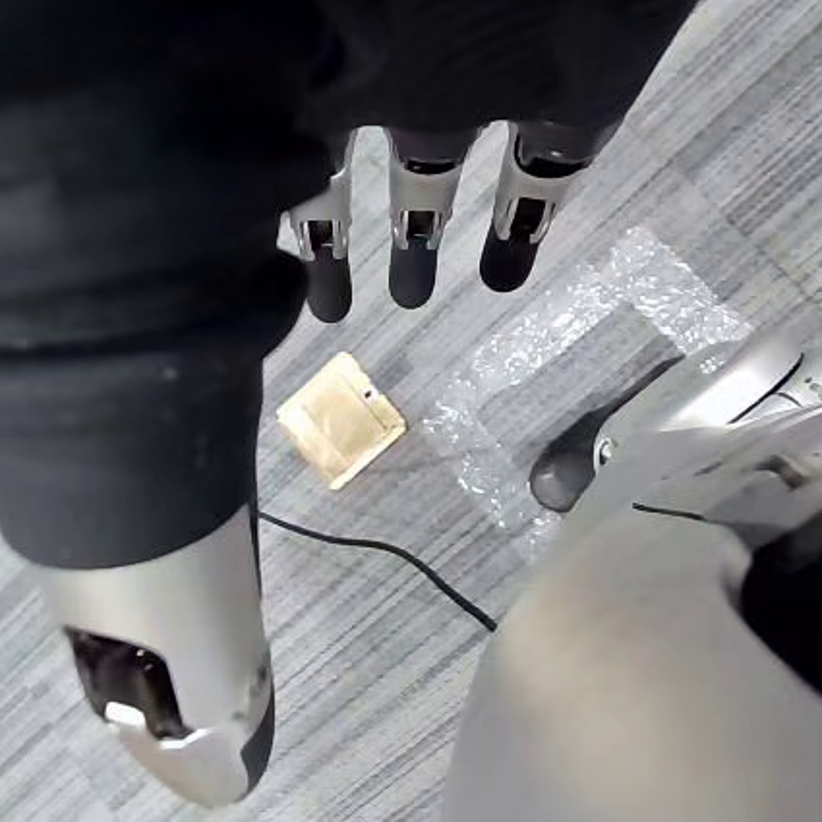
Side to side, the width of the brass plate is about 104 mm.
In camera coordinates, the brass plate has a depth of 595 mm.
